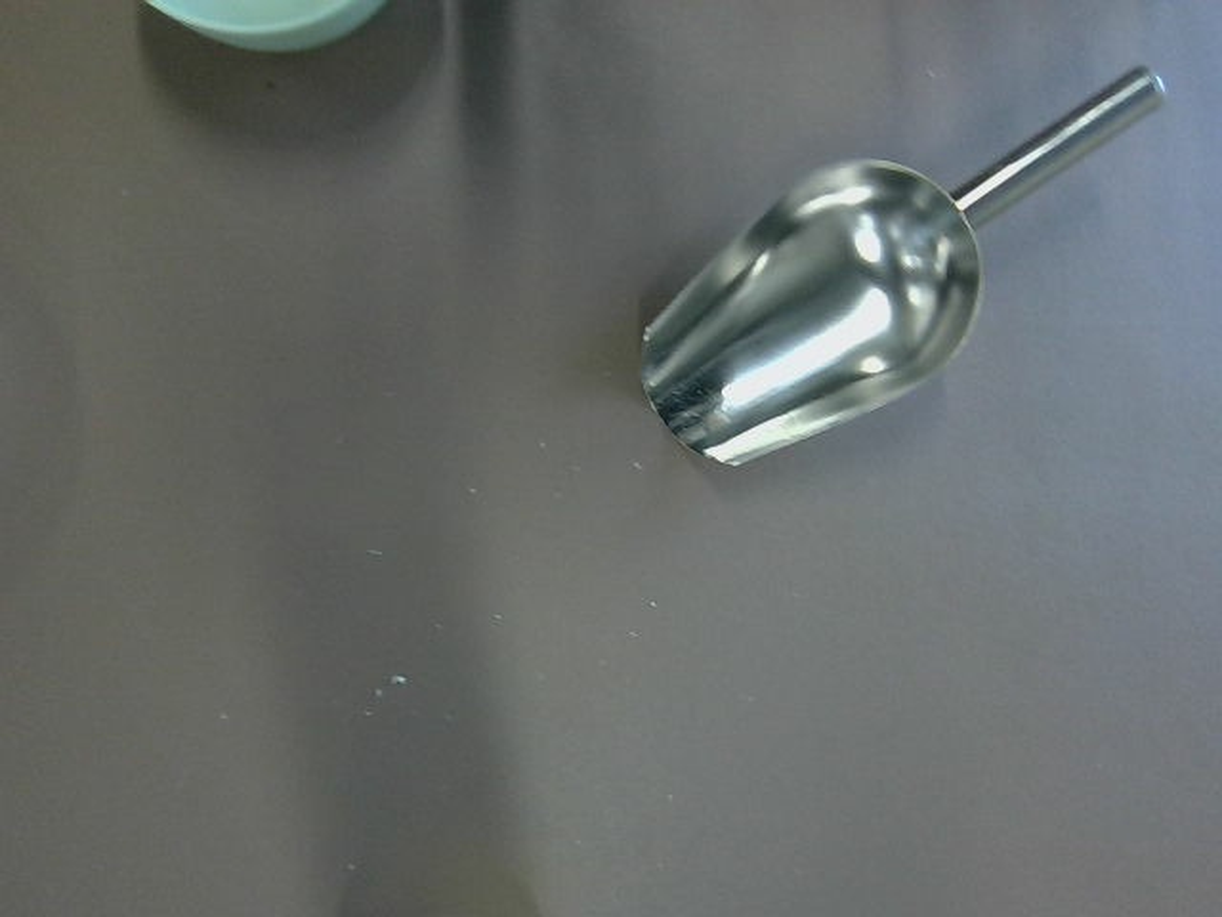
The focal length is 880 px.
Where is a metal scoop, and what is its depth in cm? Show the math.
Location: (837, 304)
Edges: (837, 166), (970, 317)
Apparent size = sqrt((970 - 837)**2 + (317 - 166)**2) = 201 px
True size ~ 8.5 cm
Depth = focal length * true size / apparent size = 880 * 8.5 / 201 = 37.2 cm
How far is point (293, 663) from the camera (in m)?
0.39
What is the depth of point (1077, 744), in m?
0.40
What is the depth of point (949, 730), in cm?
40.0
